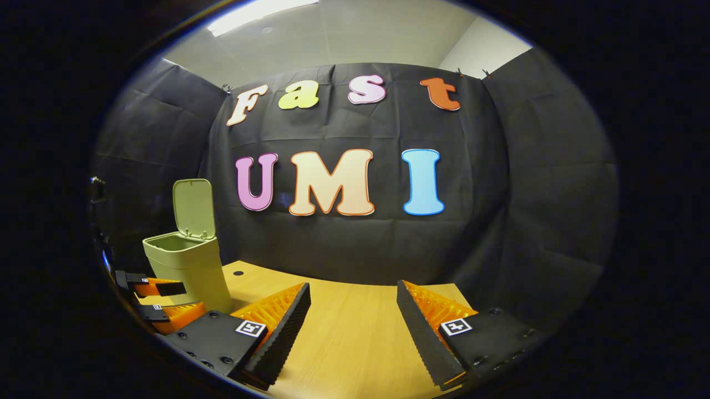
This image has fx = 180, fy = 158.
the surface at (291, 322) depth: 8.7 cm
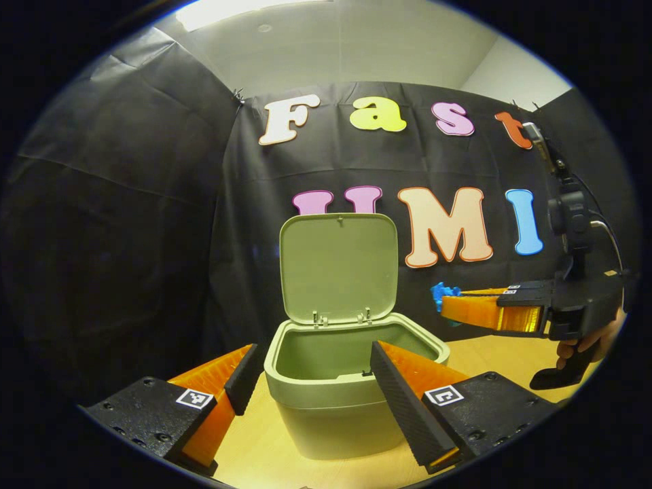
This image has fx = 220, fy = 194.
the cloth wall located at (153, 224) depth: 45.0 cm
